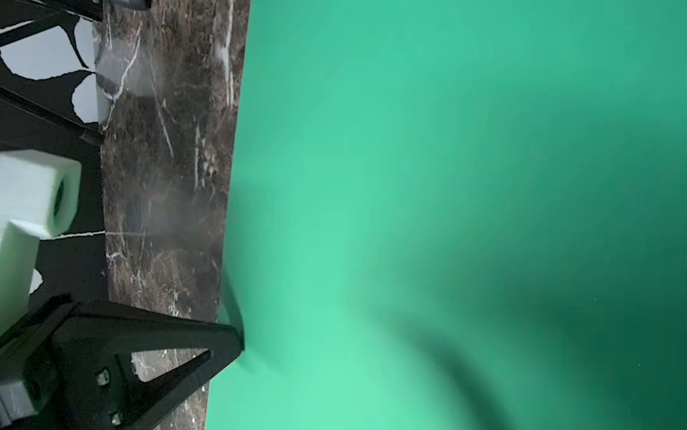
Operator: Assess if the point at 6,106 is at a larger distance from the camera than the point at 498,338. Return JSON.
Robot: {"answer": true}
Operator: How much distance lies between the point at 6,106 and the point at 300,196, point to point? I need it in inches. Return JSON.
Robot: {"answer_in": 23.7}
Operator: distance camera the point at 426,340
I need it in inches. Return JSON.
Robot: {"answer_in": 4.3}
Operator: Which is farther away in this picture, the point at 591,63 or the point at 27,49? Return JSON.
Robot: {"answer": "point at 27,49"}
